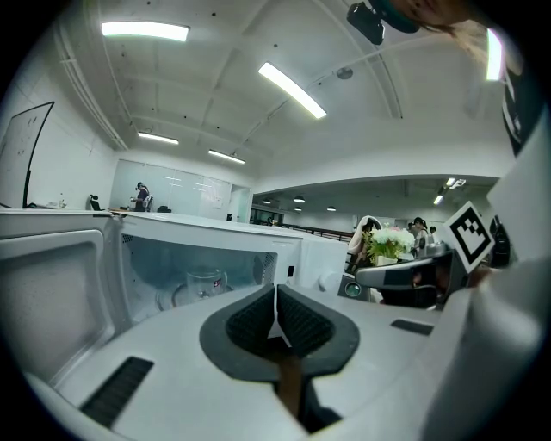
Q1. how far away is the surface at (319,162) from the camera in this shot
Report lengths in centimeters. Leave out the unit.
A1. 326.0

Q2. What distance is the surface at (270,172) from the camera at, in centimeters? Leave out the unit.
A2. 496.4

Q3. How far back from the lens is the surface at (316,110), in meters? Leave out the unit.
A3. 1.650

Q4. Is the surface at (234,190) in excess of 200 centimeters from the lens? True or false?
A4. true

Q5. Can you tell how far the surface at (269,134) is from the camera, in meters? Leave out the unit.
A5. 3.789

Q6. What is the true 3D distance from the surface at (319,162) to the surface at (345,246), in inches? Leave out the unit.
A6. 141.9

